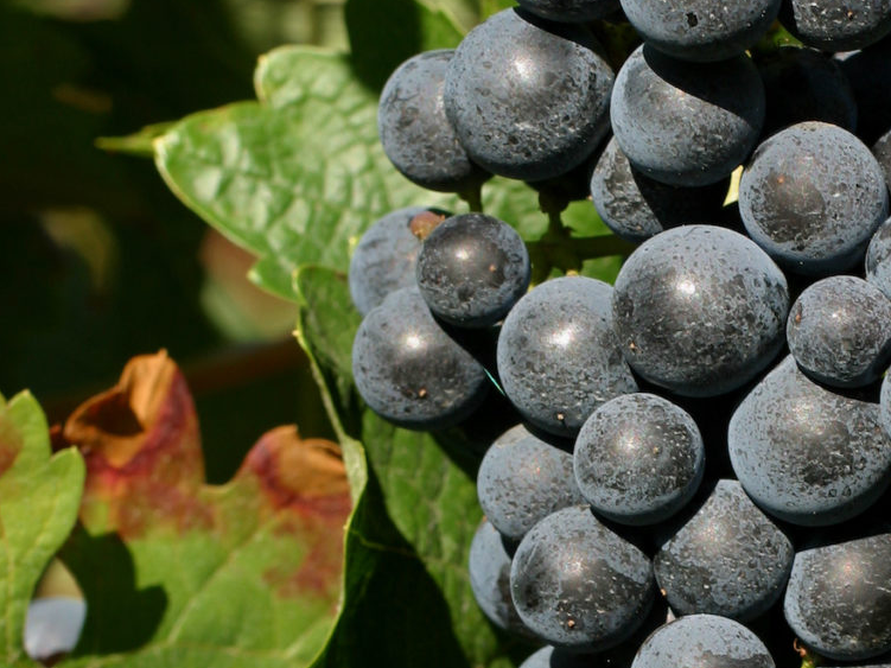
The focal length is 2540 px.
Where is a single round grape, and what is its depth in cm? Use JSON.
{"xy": [700, 311], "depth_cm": 23.2}
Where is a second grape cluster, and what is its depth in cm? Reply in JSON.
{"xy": [762, 529], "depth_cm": 23.8}
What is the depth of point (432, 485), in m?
0.272
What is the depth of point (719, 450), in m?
0.244
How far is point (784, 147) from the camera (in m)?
0.237
